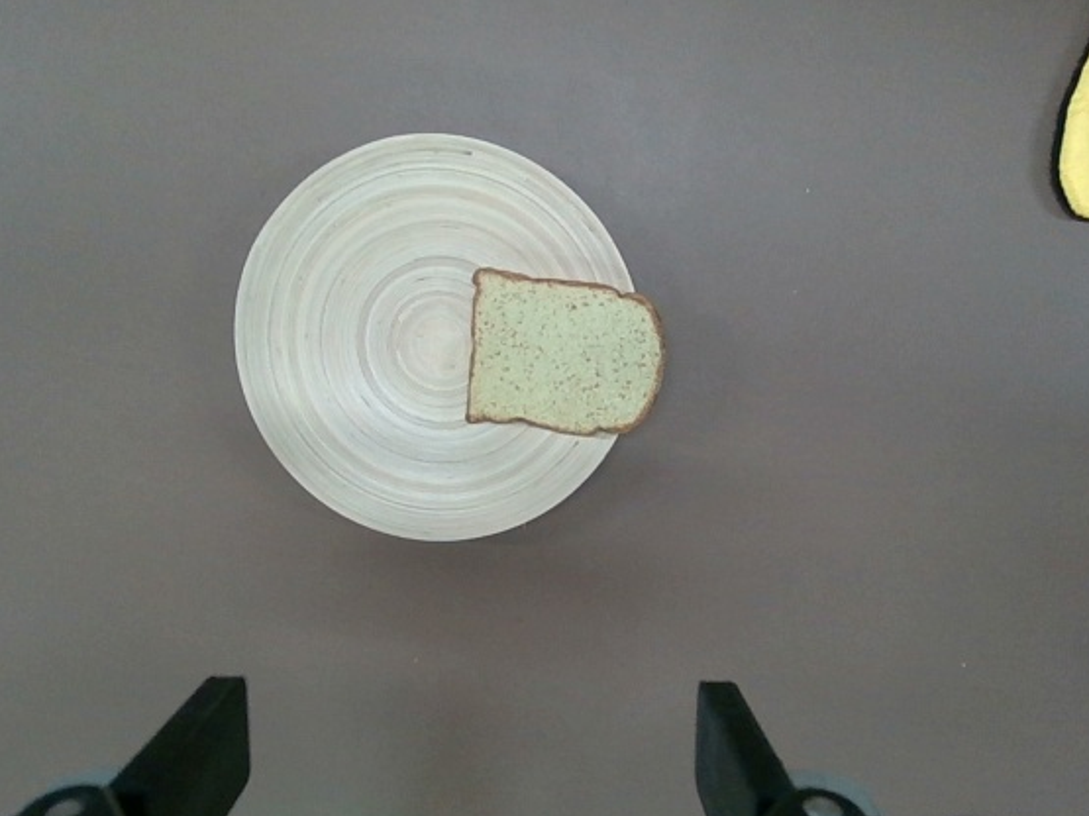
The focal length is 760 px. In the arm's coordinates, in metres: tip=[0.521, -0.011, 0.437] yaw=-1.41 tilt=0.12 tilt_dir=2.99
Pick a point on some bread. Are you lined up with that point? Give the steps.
Bread: at (568, 359)
Where the gripper would land: (531, 381)
Offset right in the picture ≈ 0.026 m
Offset up in the picture ≈ 0.017 m
Picture right, in the arm's axes = (cos(yaw), sin(yaw)) = (cos(-1.41), sin(-1.41)) = (0.160, -0.987)
Picture up, in the arm's axes = (-sin(yaw), cos(yaw)) = (0.987, 0.160)
Move = offset right × picture right + offset up × picture up = 0.026 × (0.160, -0.987) + 0.017 × (0.987, 0.160) = (0.021, -0.023) m
Goal = tip + move = (0.521, -0.011) + (0.021, -0.023) = (0.542, -0.034) m
Length of the move = √(0.021² + (-0.023)²) = 0.031 m
Lined up (within 0.02 m)? 0.031 ≥ 0.02, so no
